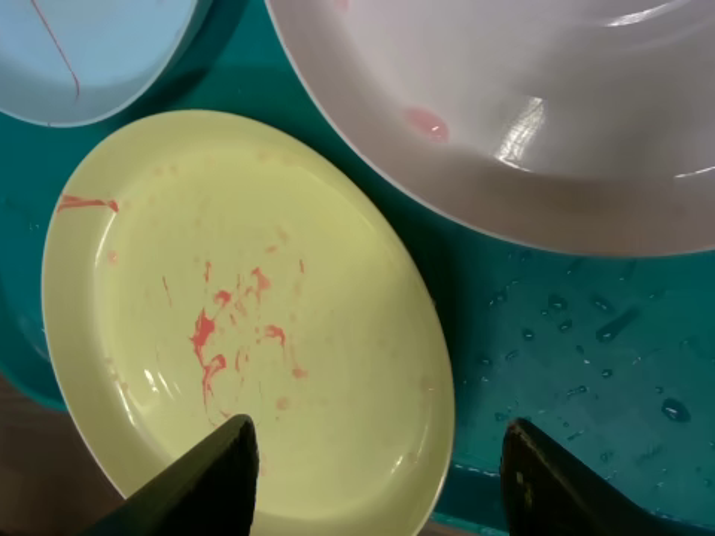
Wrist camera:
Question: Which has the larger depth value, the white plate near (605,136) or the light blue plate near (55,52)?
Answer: the light blue plate

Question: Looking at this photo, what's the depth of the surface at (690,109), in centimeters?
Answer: 11.7 cm

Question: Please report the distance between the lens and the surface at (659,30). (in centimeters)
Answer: 11.5 cm

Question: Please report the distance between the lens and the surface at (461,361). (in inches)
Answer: 6.7 in

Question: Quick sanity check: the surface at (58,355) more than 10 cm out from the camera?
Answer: yep

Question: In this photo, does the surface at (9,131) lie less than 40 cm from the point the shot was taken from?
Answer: yep

